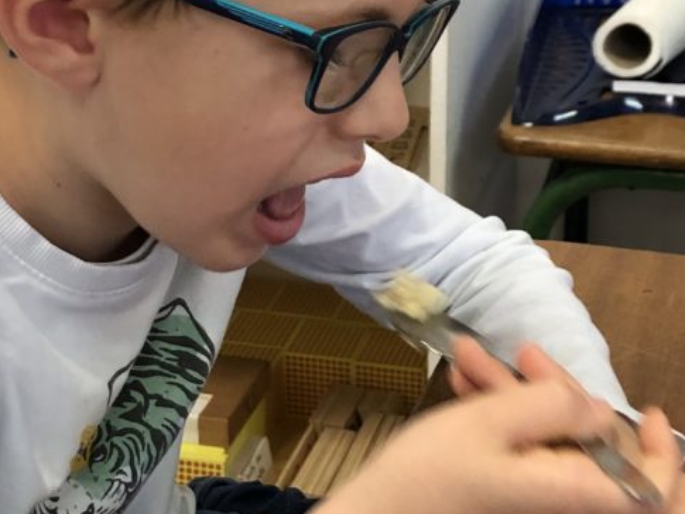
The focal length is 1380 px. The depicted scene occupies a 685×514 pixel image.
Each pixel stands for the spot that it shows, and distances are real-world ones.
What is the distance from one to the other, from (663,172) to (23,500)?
959 mm

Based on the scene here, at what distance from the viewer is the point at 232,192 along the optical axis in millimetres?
714

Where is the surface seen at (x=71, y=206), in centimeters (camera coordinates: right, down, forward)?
(-16, -3, 80)

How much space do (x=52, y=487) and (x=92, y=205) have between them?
0.17 metres

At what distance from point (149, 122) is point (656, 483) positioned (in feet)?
1.04

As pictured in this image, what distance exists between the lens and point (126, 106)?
0.70 metres

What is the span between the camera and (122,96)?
702mm

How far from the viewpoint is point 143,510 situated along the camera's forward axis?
3.01 feet

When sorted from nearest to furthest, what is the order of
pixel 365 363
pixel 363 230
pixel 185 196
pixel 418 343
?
pixel 185 196 → pixel 418 343 → pixel 363 230 → pixel 365 363

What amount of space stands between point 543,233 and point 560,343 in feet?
2.47

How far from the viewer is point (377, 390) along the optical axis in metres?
1.81

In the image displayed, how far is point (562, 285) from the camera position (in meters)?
0.98

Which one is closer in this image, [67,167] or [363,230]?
[67,167]

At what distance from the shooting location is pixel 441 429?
0.67 meters

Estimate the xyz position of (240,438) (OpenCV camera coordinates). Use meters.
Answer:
(-0.13, 0.22, 1.71)

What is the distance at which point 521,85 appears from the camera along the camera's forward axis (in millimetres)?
1649

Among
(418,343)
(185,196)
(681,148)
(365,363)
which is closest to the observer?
(185,196)

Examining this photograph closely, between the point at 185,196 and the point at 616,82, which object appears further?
the point at 616,82

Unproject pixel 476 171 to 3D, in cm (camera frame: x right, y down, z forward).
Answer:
(18, -12, 185)

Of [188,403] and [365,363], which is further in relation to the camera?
[365,363]

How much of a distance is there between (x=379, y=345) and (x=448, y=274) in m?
0.82

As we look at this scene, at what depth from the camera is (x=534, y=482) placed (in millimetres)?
648

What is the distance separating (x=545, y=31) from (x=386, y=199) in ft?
2.76
